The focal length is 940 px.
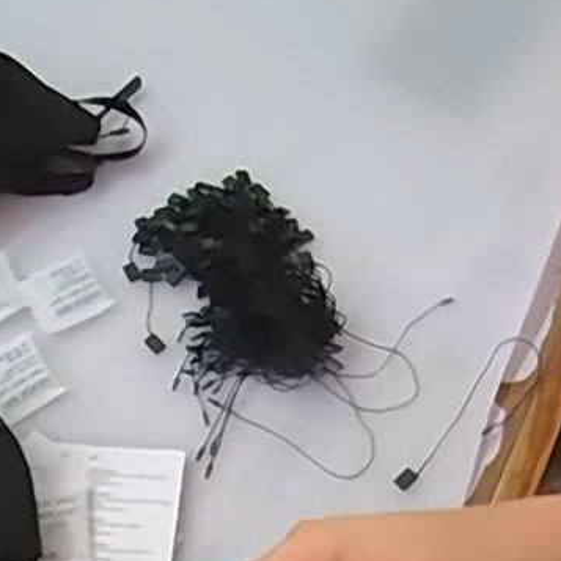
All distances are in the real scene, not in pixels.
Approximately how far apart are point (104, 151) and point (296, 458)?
0.694 ft

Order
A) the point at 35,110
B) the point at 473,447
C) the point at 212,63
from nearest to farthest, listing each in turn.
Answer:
the point at 473,447, the point at 35,110, the point at 212,63

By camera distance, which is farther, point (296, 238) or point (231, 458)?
point (296, 238)

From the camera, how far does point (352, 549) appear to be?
27.6cm

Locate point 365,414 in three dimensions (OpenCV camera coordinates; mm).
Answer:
(41, 65, 456)

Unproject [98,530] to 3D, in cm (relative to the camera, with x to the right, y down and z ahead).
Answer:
(-8.2, 11.2, 41.4)

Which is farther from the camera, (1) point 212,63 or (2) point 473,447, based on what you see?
(1) point 212,63

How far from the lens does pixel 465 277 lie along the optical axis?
49.5cm

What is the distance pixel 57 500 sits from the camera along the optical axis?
0.419 metres

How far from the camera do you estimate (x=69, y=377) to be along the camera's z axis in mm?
456

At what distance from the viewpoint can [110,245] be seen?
50.2cm

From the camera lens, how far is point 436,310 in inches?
19.27

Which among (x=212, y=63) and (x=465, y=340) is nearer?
(x=465, y=340)

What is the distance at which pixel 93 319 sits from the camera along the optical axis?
1.552ft

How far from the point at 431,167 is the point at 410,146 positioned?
0.073 feet

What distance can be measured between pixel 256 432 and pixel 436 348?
4.04 inches

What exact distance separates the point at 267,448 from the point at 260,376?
0.038 metres

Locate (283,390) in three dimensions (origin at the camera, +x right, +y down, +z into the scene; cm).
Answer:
(0.2, 5.4, 45.9)

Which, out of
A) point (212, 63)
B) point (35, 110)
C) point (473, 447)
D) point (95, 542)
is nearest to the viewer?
point (95, 542)

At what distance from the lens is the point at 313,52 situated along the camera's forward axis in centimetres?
63.1

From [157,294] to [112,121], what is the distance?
113 mm

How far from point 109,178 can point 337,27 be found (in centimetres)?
19.4

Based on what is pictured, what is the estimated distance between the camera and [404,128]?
562 millimetres
